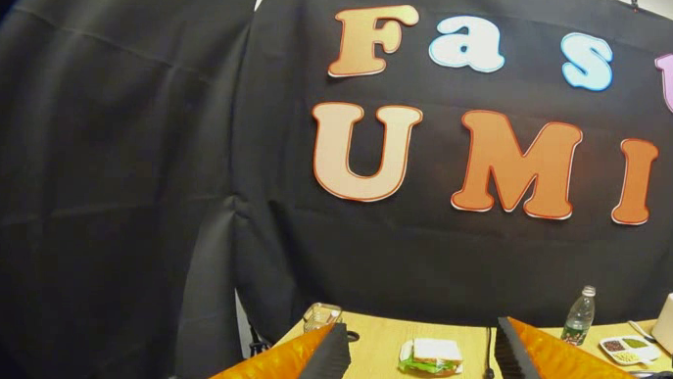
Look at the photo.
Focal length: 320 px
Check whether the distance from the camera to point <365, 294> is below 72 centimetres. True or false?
False.
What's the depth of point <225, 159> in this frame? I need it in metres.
The depth is 0.943 metres.
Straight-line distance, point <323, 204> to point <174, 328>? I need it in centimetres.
About 61.9 centimetres apart.
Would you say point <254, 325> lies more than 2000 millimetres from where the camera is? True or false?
False.
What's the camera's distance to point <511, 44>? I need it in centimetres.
Approximately 74.5 centimetres.
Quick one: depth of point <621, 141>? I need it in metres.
I'd say 0.629 metres.
